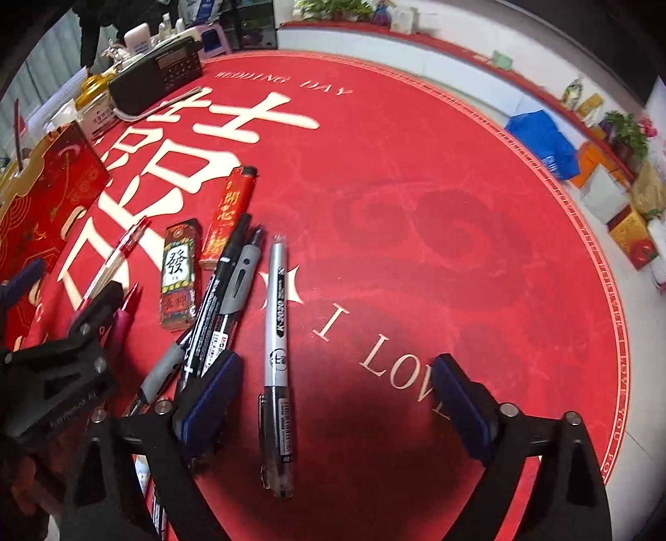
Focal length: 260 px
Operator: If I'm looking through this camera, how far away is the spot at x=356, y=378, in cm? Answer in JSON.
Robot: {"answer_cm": 11.4}
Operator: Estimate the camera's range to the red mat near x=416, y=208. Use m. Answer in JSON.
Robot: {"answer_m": 0.155}
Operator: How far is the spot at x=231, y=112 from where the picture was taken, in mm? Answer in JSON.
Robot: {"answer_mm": 210}
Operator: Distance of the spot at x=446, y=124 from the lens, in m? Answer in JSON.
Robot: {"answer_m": 0.204}
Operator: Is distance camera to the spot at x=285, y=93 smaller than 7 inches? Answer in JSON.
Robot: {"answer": false}
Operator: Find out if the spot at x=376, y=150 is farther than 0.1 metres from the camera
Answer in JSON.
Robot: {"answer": true}
